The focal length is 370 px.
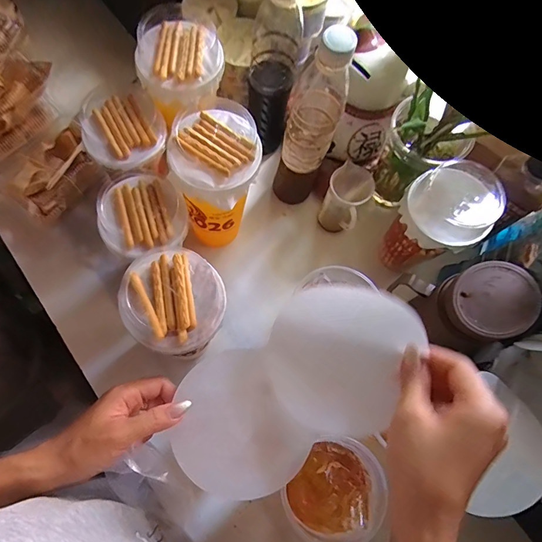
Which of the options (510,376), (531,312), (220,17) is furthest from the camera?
(220,17)

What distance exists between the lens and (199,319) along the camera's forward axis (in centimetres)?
31.4

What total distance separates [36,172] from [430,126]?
502mm

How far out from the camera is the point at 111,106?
0.411 m

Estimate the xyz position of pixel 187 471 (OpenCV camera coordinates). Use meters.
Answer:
(-0.073, 0.175, 0.292)

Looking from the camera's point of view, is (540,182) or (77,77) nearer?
(540,182)

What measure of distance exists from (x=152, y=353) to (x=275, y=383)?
0.693 ft

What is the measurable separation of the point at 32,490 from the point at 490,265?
44.2 cm

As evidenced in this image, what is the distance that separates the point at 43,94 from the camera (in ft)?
1.664

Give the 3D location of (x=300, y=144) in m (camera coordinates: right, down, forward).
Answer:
(0.030, -0.140, 0.448)

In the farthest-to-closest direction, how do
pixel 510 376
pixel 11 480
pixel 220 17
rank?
1. pixel 220 17
2. pixel 510 376
3. pixel 11 480

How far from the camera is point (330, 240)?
535 mm

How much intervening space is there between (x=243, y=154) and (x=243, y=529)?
1.321ft

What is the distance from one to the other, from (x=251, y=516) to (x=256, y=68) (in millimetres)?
536

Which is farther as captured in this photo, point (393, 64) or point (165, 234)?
point (393, 64)

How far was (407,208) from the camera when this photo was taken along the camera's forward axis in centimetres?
43.2

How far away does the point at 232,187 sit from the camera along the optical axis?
371 mm

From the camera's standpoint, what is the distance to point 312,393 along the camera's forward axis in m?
0.313

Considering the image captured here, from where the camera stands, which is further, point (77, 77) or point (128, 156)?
point (77, 77)

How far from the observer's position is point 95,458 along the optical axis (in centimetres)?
24.7

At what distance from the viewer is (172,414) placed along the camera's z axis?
275 mm

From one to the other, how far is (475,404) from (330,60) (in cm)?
31.0

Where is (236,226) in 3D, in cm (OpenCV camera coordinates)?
(-5.2, -5.6, 51.2)
